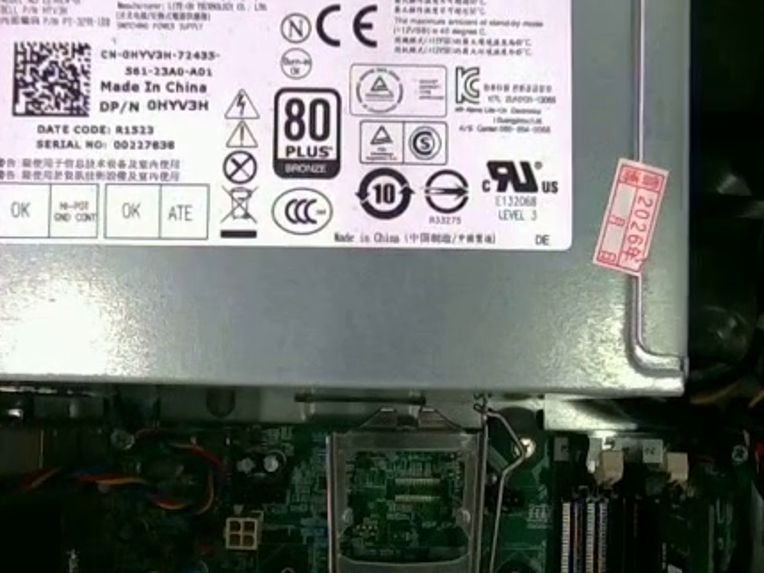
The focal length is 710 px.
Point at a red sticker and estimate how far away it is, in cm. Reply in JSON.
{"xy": [627, 216], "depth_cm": 9.4}
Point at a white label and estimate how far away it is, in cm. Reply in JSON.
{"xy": [280, 104], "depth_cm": 9.3}
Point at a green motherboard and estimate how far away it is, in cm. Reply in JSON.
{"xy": [148, 568], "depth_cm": 23.2}
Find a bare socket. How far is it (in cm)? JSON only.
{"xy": [408, 508], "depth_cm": 23.5}
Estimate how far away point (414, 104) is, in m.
0.094
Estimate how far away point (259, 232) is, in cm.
9.3
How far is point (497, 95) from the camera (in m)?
0.094
